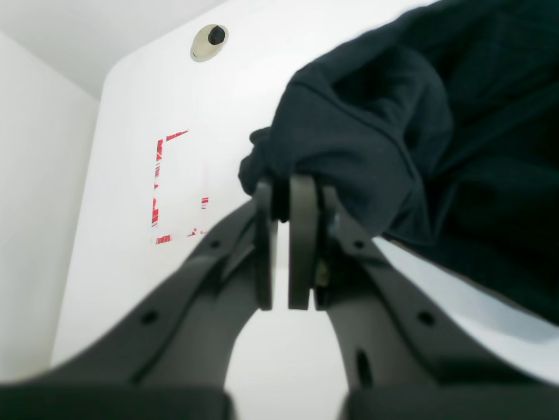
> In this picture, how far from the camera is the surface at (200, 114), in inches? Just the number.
17.0
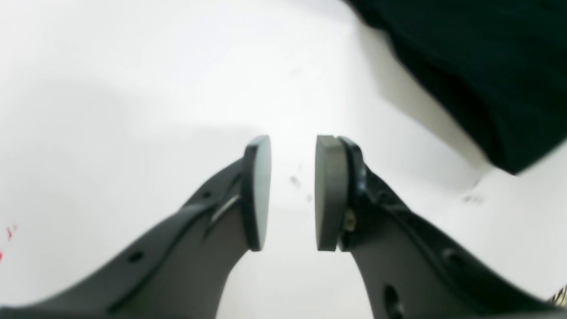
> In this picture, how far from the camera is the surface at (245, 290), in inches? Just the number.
8.7
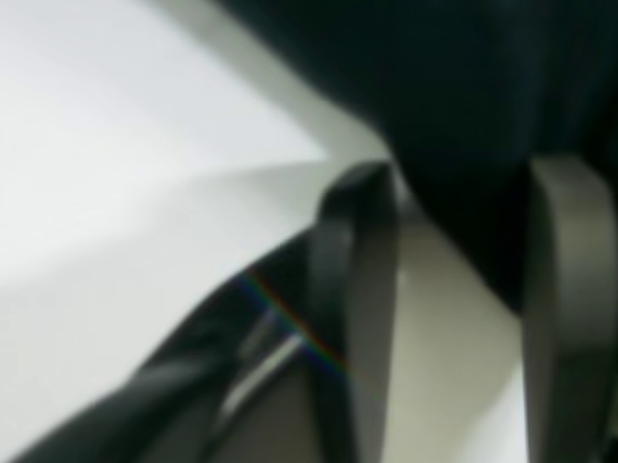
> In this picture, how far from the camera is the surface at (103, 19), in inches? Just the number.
4.4
